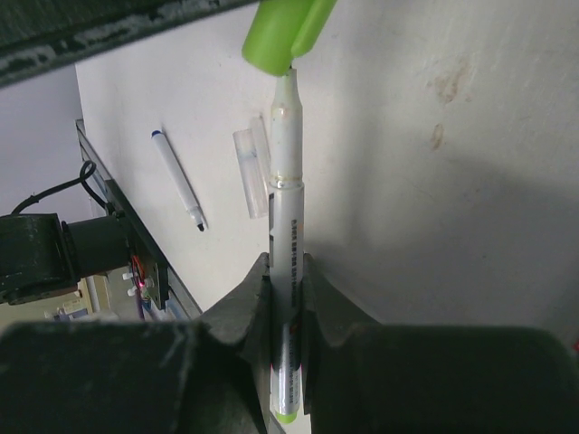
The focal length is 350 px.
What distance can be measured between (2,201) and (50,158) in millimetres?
104

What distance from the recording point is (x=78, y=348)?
0.107 feet

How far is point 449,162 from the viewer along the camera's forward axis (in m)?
0.092

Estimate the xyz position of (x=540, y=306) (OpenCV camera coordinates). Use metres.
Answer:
(0.059, 0.020, 0.082)

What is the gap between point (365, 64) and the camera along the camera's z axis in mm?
106

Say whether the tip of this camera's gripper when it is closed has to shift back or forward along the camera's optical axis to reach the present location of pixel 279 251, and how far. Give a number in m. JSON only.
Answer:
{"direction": "back", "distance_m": 0.047}

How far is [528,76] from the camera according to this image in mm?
74

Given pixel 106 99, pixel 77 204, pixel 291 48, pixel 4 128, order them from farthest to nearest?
1. pixel 77 204
2. pixel 4 128
3. pixel 106 99
4. pixel 291 48

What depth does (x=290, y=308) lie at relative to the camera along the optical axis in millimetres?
110

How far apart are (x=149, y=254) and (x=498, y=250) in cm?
32.8

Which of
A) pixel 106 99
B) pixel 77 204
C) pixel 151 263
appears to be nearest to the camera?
pixel 151 263

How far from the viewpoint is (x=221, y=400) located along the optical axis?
53 millimetres

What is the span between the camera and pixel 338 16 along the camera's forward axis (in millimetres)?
110

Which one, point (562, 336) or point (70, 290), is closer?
point (562, 336)

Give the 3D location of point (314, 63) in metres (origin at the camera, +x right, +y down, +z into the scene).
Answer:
(0.008, -0.055, 0.123)

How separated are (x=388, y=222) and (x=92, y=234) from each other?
35.8 cm

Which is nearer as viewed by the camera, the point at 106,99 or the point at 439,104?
the point at 439,104

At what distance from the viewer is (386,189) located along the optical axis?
0.110 metres

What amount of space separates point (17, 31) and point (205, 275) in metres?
0.216

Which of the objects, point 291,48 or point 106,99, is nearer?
point 291,48

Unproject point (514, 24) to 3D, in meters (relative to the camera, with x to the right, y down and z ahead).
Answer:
(0.047, -0.041, 0.074)

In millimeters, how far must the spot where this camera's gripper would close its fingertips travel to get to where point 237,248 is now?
61

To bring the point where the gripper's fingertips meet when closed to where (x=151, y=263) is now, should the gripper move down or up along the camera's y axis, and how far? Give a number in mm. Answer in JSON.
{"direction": "down", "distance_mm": 27}

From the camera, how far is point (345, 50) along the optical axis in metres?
0.111

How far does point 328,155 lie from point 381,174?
0.024 m

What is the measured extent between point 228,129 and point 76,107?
21.23 inches

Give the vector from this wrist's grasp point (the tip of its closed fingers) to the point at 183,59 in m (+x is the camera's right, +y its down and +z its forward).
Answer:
(-0.062, -0.112, 0.056)
